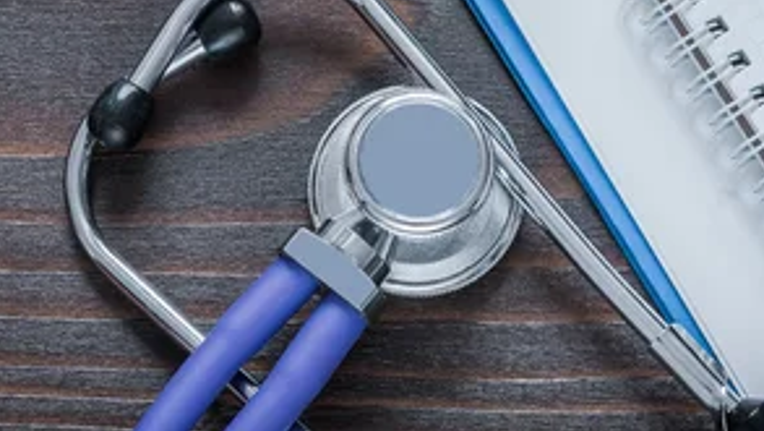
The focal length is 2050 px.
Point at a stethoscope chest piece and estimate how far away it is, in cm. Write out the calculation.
Position in the image: (418, 186)
Edges: (345, 111), (491, 267)
Size in the image = √((491 − 345)² + (267 − 111)²) = 214 px
True size ≈ 4.2 cm
Distance from the camera = focal length × true size ÷ size in the image = 2050 × 4.2 ÷ 214 = 40.2 cm
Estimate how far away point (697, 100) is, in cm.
43.0
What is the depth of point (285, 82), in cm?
43.4
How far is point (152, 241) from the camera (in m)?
0.43
